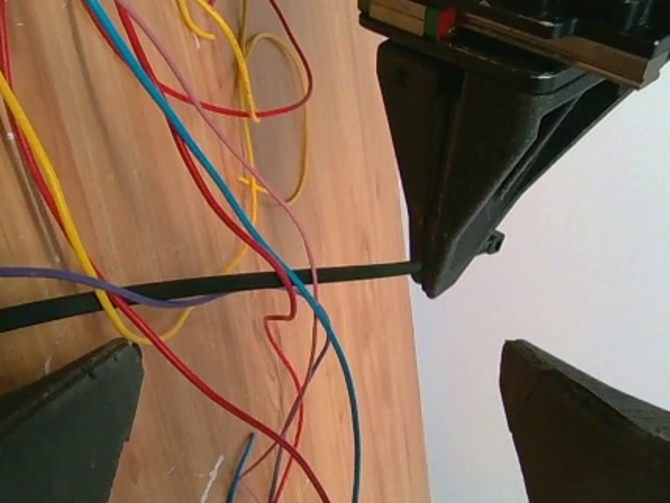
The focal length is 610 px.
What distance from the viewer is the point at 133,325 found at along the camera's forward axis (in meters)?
0.170

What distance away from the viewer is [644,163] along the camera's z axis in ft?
1.767

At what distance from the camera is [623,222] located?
0.560 meters

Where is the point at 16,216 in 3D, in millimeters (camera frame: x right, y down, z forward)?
(-70, -8, 131)

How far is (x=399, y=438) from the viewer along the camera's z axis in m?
0.533

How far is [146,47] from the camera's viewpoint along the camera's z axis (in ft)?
0.602

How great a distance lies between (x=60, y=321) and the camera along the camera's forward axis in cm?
14.3

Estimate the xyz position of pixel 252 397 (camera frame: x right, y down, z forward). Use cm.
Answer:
(-3.4, 5.9, 24.4)

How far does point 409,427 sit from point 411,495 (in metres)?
0.066

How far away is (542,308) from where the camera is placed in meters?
0.606

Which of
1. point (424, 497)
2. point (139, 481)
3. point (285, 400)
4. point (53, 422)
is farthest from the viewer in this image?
point (424, 497)

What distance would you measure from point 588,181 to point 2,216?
20.64 inches

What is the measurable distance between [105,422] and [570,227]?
524 millimetres

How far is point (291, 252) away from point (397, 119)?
132 millimetres

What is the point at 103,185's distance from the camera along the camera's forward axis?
0.161 metres

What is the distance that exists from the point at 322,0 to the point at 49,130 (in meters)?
0.261

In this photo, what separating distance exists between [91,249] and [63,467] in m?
0.064

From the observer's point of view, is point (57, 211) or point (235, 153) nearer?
point (57, 211)

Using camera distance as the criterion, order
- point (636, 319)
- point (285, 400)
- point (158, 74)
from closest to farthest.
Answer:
point (158, 74)
point (285, 400)
point (636, 319)

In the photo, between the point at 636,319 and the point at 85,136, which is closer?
the point at 85,136

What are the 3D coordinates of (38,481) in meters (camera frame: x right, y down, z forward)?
(-0.049, 0.038, 0.096)

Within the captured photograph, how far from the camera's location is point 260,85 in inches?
10.53

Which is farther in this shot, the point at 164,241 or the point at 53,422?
the point at 164,241
